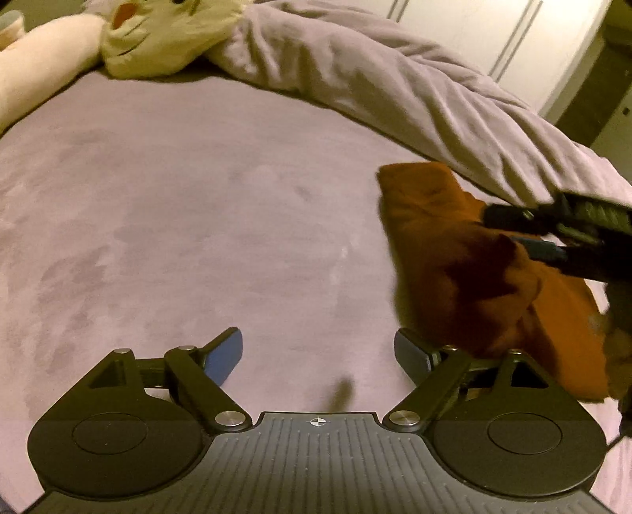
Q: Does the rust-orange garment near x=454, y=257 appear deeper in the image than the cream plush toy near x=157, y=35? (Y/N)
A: N.
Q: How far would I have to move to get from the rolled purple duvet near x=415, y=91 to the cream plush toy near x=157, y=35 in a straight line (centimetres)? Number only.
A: 40.9
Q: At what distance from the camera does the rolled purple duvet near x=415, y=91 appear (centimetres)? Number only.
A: 38.2
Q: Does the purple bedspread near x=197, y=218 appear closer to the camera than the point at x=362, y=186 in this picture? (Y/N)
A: Y.
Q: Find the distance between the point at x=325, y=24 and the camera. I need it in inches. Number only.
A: 15.0
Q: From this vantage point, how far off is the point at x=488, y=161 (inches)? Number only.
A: 15.4
